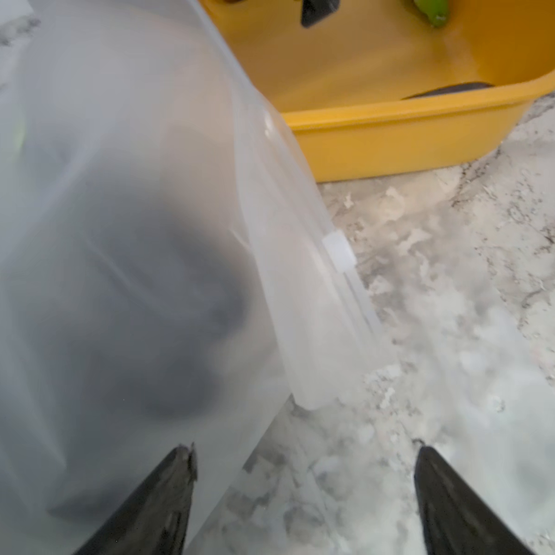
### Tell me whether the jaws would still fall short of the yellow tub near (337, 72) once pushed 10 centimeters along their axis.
Yes.

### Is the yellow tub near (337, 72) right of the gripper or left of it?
The answer is right.

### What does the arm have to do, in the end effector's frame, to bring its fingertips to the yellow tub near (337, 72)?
It's 3.5 centimeters to the right, 11.8 centimeters up and 25.2 centimeters forward.

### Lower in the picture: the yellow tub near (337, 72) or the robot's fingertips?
In the picture, the robot's fingertips appear lower than the yellow tub near (337, 72).

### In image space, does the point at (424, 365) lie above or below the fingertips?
The point at (424, 365) appears above the fingertips in the image.

